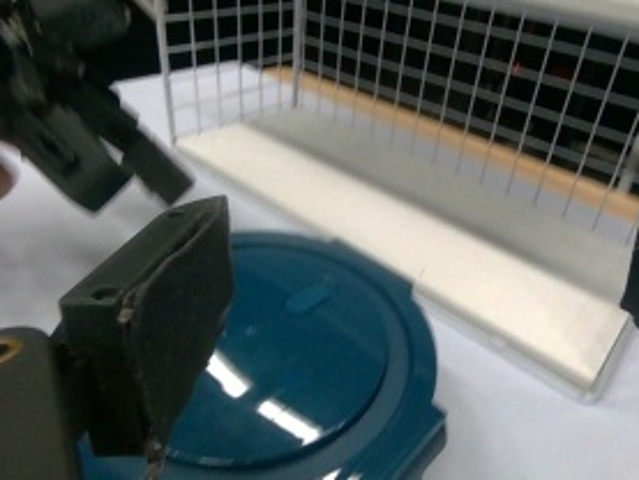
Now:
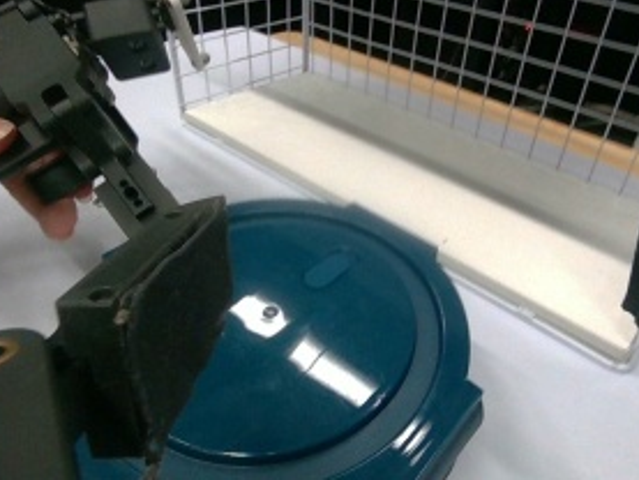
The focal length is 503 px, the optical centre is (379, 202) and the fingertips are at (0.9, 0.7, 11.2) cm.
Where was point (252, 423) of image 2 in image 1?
[228, 433]
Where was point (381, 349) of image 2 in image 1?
[353, 371]
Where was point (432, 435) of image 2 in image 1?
[396, 452]
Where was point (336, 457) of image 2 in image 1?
[303, 468]
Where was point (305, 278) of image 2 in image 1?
[285, 304]
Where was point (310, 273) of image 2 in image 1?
[290, 300]
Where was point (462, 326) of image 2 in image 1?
[431, 352]
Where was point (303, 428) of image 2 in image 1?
[274, 439]
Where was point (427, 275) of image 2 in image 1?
[401, 305]
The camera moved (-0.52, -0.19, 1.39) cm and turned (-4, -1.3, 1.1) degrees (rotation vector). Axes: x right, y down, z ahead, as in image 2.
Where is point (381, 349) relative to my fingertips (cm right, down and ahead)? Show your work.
In image 1: (353, 371)
Lens distortion: small
Corrected for the turn = (353, 371) rotated by (4, 1.3, -1.1) degrees = (368, 333)
Disparity in y = 333 - 349 = -16 px
Pixels from centre = 333 - 202 = 131 px
Depth = (focal length * move down - pixels from centre * move ahead) / disparity = (503 * (-0.19) - 131 * 1.39) / (-16) = (-95.57 - 182.09) / (-16) = -277.66 / (-16) = 17.4 cm
Right of the camera = (x - centre x) * depth / focal length = (381 - 379) * 17.4 / 503 = 0.1 cm
Down from the camera = (y - centre y) * depth / focal length = (349 - 202) * 17.4 / 503 = 5.1 cm
From the fingertips = (right, down, depth) - fingertips = (0.1, 5.1, 17.4) - (0.9, 0.7, 11.2) = (-0.8, 4.4, 6.2) cm
Between the fingers? no
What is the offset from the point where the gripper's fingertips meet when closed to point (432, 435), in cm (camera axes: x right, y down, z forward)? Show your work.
In image 1: (396, 452)
Lens distortion: small
Corrected for the turn = (396, 452) rotated by (4, 1.3, -1.1) degrees = (411, 409)
Disparity in y = 409 - 435 = -26 px
Pixels from centre = 409 - 202 = 207 px
Depth = (focal length * move down - pixels from centre * move ahead) / disparity = (503 * (-0.19) - 207 * 1.39) / (-26) = (-95.57 - 287.73) / (-26) = -383.3 / (-26) = 14.7 cm
Right of the camera = (x - centre x) * depth / focal length = (432 - 379) * 14.7 / 503 = 1.5 cm
Down from the camera = (y - centre y) * depth / focal length = (435 - 202) * 14.7 / 503 = 6.8 cm
From the fingertips = (right, down, depth) - fingertips = (1.5, 6.8, 14.7) - (0.9, 0.7, 11.2) = (0.6, 6.1, 3.5) cm
Between the fingers? no
